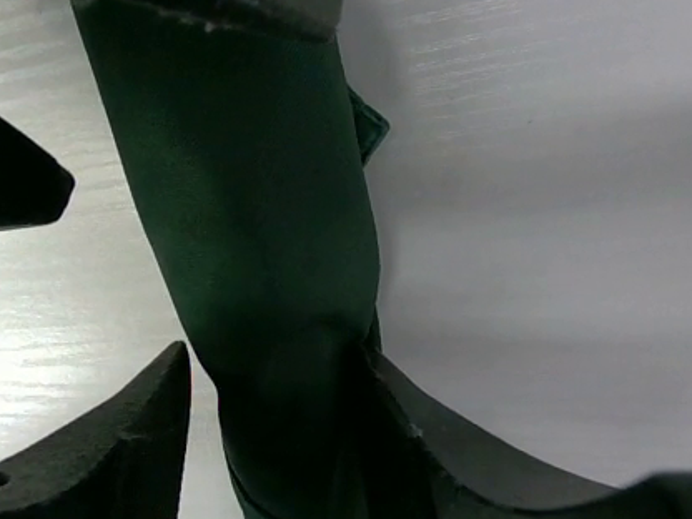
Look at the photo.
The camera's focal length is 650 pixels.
Prompt: Could you estimate how far the surface at (x=268, y=142) is from the camera, in millimeters? Reply in plain English.
Response: In this image, the depth of the surface at (x=268, y=142) is roughly 111 mm.

Prompt: If I drew a straight line from the surface at (x=677, y=135) to the surface at (x=388, y=232), how long would it be, in millimeters? Reply in plain English.
Response: Straight-line distance, the surface at (x=677, y=135) to the surface at (x=388, y=232): 56 mm.

Prompt: the depth at the surface at (x=376, y=42), in millimeters? Reply in plain English.
Response: The estimated depth of the surface at (x=376, y=42) from the camera is 126 mm.

